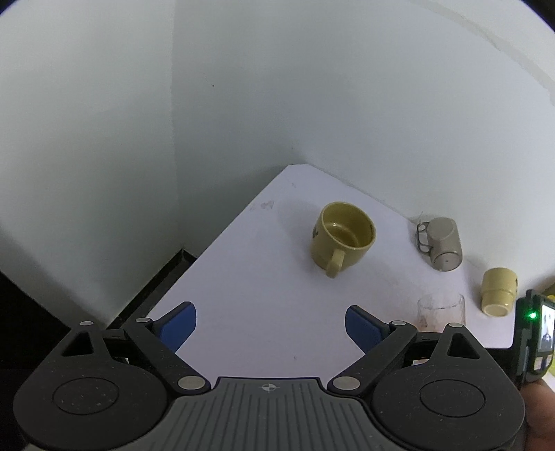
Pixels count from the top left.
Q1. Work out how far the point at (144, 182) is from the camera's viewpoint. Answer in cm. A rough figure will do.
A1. around 64 cm

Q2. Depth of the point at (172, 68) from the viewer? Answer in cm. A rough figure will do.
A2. around 50 cm

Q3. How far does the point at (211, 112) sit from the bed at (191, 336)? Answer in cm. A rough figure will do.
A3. no bed in view

